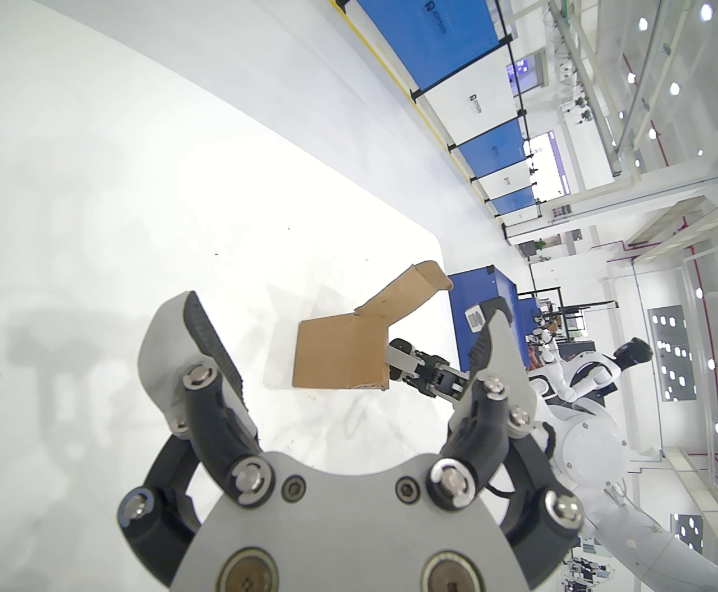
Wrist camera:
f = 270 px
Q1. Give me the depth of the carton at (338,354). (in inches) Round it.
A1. 11

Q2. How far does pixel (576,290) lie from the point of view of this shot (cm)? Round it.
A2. 550

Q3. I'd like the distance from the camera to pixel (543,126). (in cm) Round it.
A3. 481

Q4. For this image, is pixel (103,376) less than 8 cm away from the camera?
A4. No.

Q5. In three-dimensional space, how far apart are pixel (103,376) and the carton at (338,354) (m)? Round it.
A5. 0.20

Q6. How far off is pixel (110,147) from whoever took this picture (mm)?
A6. 204

